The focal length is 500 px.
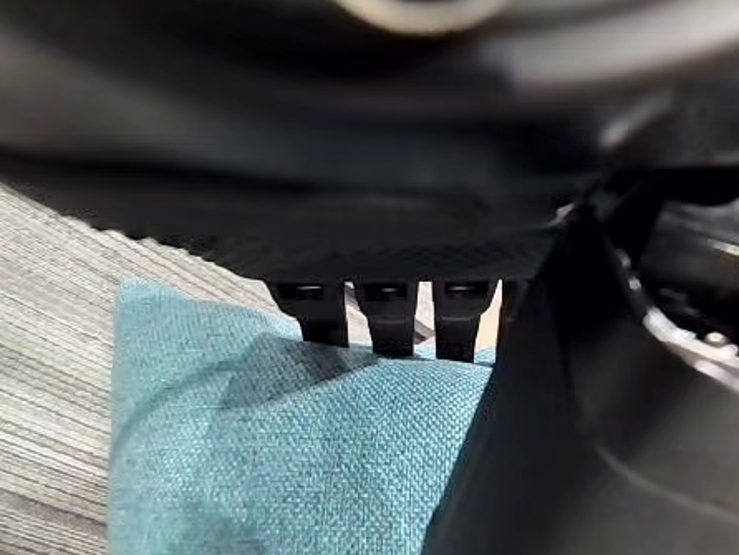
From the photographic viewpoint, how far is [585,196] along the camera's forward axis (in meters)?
0.059

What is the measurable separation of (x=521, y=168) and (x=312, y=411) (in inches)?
3.60

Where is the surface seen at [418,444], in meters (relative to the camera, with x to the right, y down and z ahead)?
(0.011, 0.039, 0.113)

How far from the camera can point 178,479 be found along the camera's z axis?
5.27 inches

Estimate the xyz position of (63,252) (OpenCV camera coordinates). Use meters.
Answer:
(-0.334, -0.024, 0.617)

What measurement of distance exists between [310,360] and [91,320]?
1.794 ft

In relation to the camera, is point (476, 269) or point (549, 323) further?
point (476, 269)

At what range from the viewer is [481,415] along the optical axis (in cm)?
7.2

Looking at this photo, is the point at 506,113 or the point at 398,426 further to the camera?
the point at 398,426

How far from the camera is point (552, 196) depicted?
5.9cm

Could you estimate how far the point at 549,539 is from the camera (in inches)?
2.29

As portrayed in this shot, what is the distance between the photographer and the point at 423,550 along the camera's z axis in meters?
0.087

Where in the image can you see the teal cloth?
(252, 497)

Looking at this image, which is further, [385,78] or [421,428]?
[421,428]

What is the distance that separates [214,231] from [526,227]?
4.2 cm

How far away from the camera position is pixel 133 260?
65.2cm

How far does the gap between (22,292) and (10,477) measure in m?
0.189

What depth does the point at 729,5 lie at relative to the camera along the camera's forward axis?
0.134ft
